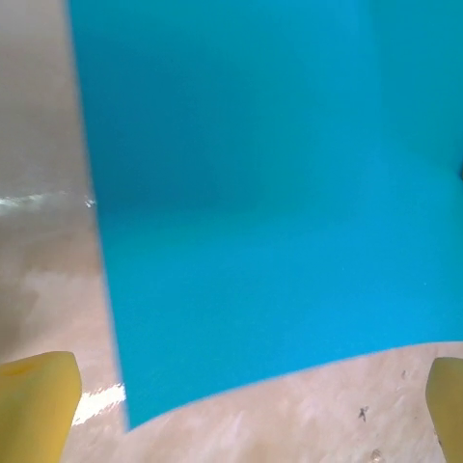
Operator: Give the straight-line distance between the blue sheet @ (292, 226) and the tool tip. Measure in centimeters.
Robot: The fingertips are 8.1 cm from the blue sheet @ (292, 226).
